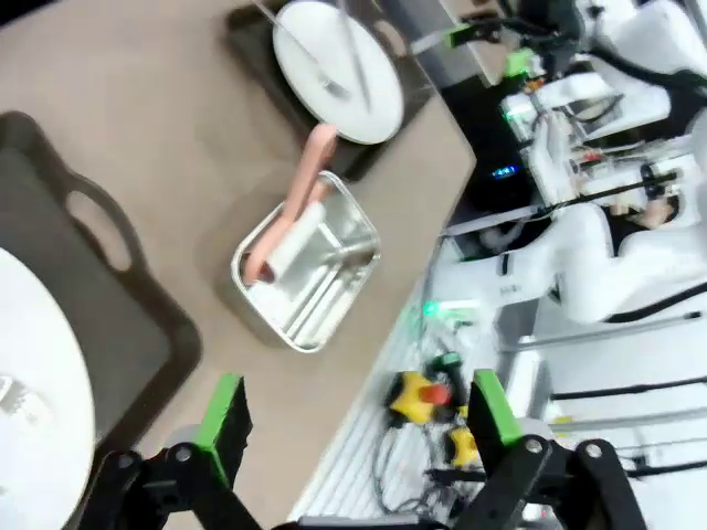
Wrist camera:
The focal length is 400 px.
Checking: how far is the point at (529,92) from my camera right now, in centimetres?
~163.8 centimetres

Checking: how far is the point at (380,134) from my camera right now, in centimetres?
~58.5 centimetres

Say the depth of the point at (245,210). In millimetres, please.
~423 millimetres

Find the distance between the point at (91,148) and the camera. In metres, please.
~0.306 metres

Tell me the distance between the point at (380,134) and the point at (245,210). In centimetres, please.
~26.8 centimetres

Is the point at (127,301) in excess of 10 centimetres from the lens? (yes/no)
yes

